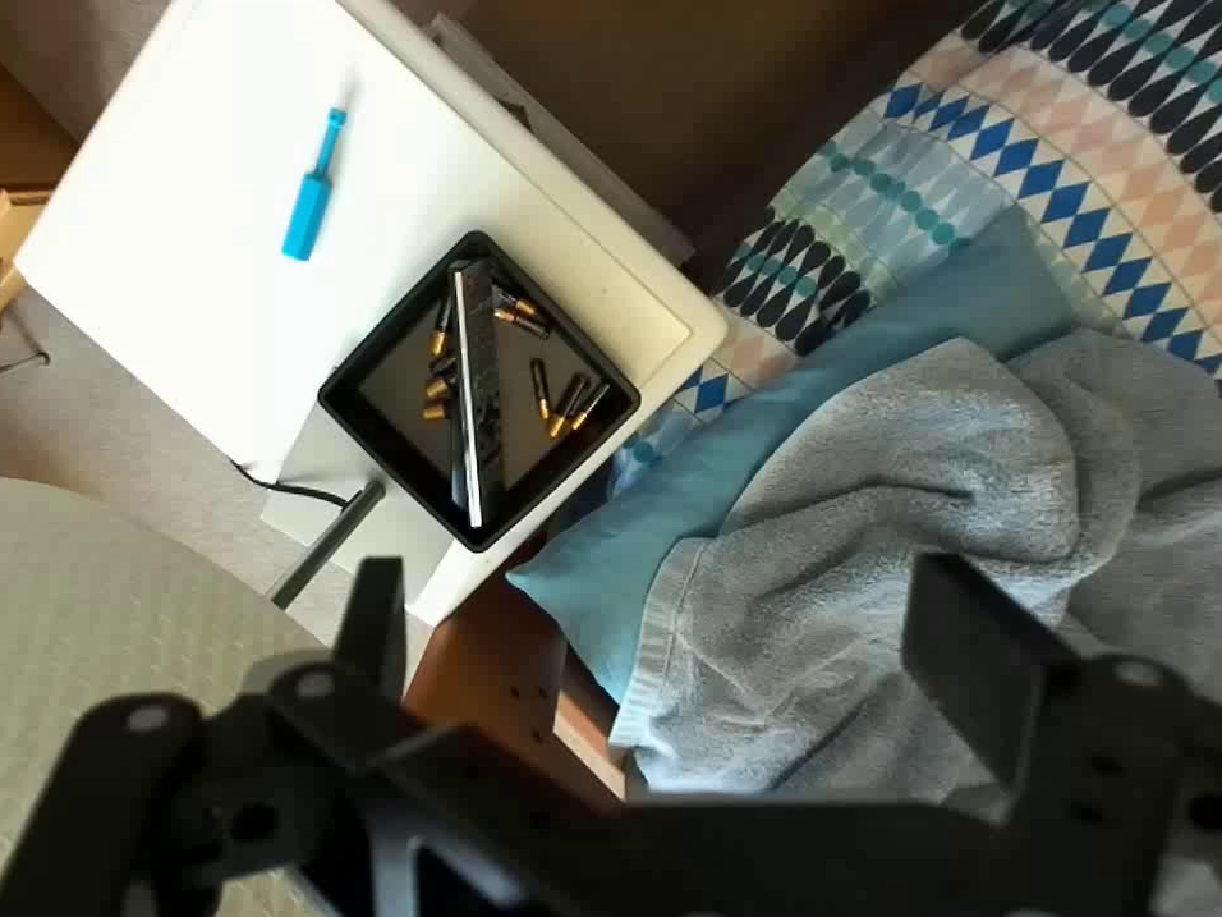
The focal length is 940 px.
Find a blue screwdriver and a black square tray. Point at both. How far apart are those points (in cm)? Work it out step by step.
Blue screwdriver: pixel (309, 210), depth ≈ 68.9 cm
Black square tray: pixel (400, 473), depth ≈ 69.4 cm
Gap in the image plane ≈ 20.5 cm
Depth gap = 69.4 - 68.9 = 0.5 cm
Distance = √(gap in the image plane² + depth gap²) = √(20.5² + 0.5²) = 20.5 cm
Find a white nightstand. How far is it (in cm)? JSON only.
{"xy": [197, 256], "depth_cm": 73.8}
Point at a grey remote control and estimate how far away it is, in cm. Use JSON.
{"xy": [485, 398], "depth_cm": 66.5}
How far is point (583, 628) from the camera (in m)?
0.716
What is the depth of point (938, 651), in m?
0.148
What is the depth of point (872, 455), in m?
0.640
